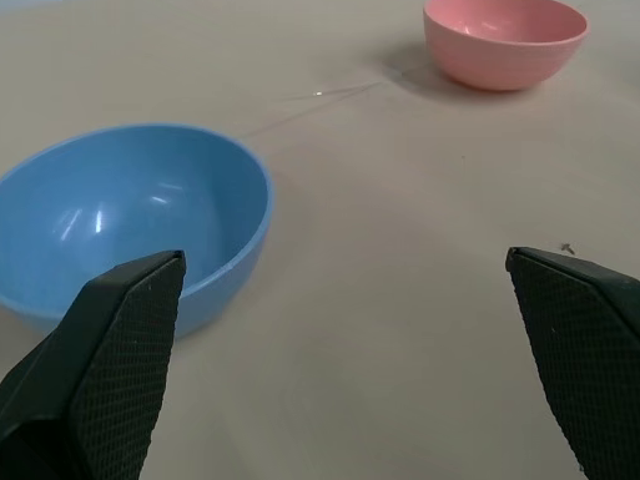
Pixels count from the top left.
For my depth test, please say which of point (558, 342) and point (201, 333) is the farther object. Point (201, 333)
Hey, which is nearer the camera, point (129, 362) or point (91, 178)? Point (129, 362)
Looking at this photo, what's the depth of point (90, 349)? Approx. 62 millimetres
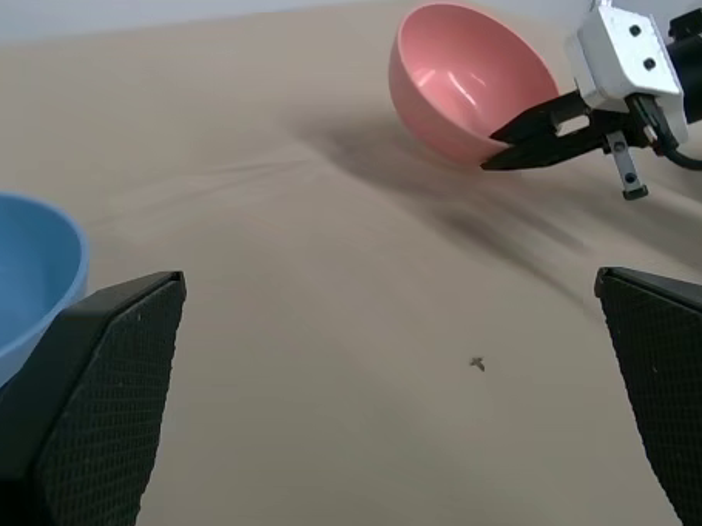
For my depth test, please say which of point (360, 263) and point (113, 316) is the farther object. Point (360, 263)
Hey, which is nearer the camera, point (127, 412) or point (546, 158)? Point (127, 412)
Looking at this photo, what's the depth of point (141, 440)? Approx. 81 millimetres
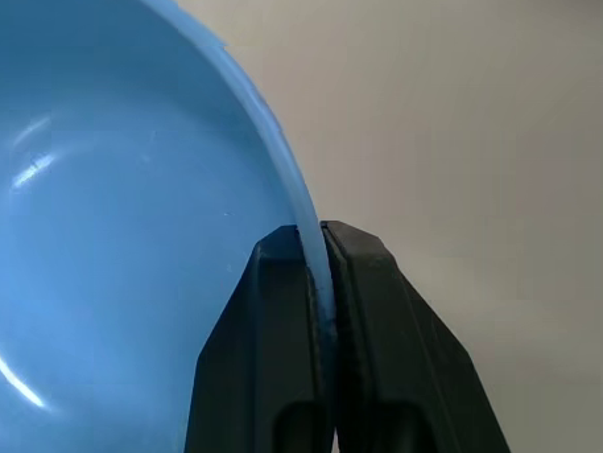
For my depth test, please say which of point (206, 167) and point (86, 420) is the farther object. Point (86, 420)
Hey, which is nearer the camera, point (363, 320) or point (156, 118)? Point (363, 320)
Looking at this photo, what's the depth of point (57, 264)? Approx. 134 millimetres
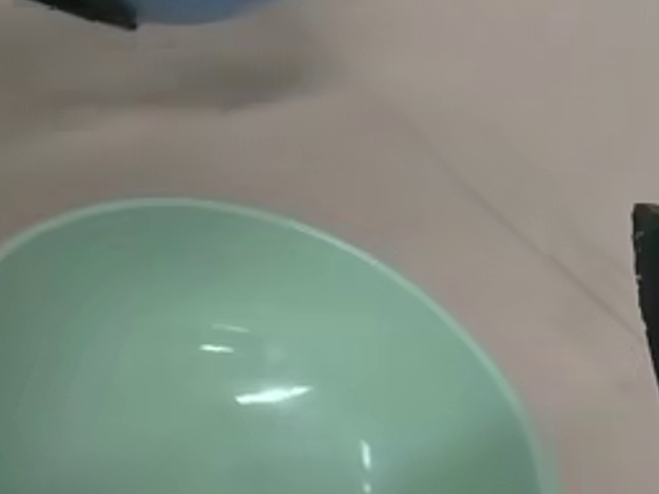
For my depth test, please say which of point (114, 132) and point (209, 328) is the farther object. Point (114, 132)
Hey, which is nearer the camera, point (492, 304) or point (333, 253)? Point (333, 253)
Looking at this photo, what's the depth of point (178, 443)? Approx. 276 millimetres
